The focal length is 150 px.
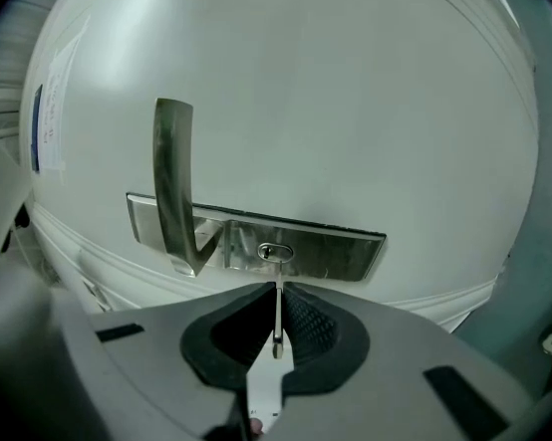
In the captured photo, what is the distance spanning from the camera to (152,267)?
19.8cm

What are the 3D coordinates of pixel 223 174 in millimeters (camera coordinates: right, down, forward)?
(-50, -43, 135)

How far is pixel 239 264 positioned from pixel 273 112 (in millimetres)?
156

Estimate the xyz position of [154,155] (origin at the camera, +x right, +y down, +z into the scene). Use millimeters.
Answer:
(-68, -35, 67)

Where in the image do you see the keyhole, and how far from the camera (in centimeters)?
(275,252), 15.7 centimeters

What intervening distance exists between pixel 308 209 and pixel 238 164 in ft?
0.257

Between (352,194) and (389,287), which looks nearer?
(352,194)

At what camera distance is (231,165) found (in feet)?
0.432

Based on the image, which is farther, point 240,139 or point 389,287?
point 389,287

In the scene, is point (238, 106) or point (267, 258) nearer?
point (238, 106)

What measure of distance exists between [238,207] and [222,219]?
0.77 inches

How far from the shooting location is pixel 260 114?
0.370 ft

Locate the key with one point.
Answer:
(277, 322)

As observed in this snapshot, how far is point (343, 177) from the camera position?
0.425ft

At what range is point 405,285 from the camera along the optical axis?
0.189 metres

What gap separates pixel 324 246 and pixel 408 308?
10.01 inches

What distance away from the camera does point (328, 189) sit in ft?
0.443

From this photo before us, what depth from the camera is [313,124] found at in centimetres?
11.3

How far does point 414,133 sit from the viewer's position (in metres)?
0.104
